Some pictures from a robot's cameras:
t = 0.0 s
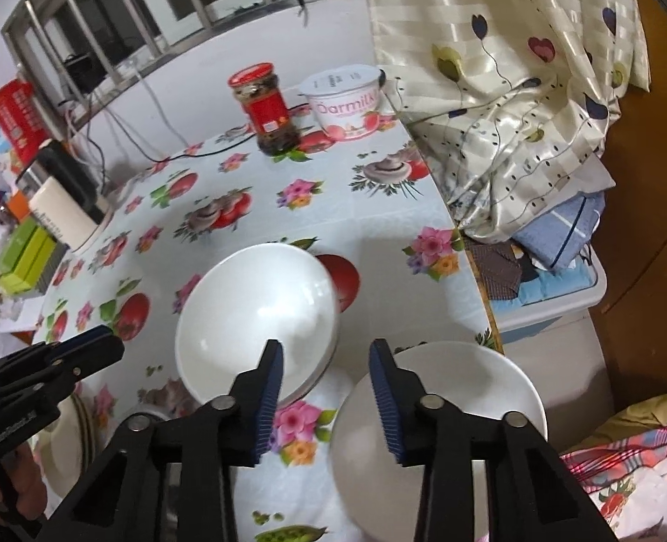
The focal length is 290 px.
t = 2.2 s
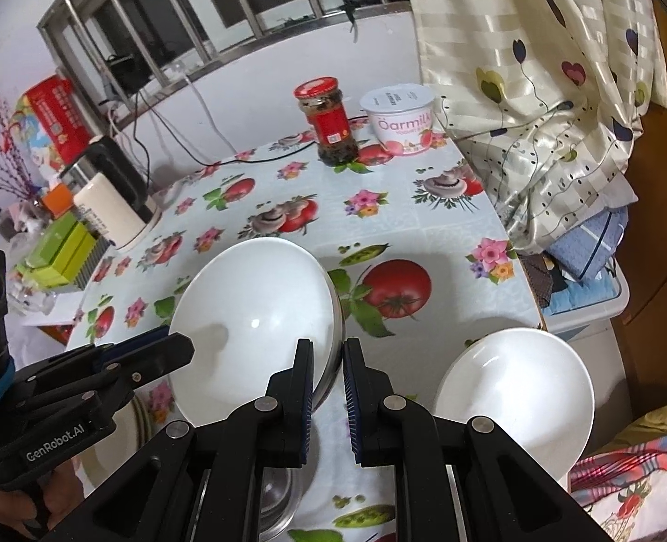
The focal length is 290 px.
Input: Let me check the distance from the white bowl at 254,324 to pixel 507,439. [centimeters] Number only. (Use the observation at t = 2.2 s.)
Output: 15.2
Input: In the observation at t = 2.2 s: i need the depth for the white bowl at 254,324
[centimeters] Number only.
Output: 17.5
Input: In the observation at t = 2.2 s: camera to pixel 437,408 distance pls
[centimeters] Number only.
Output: 14.6
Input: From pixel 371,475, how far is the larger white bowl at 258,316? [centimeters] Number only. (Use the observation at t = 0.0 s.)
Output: 11.9
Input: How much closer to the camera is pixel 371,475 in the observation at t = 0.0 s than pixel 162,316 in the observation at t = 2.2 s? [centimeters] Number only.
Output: 22.4
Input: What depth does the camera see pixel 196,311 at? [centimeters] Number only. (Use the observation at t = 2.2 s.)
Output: 16.6
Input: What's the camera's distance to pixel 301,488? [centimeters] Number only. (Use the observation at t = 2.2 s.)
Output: 18.3
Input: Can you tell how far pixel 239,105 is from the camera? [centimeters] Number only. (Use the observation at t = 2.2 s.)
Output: 58.3
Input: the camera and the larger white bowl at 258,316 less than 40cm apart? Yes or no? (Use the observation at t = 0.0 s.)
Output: yes
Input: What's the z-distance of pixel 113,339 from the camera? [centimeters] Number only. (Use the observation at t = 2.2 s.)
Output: 35.2
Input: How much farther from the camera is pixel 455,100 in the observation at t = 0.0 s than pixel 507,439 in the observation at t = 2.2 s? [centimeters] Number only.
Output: 34.1
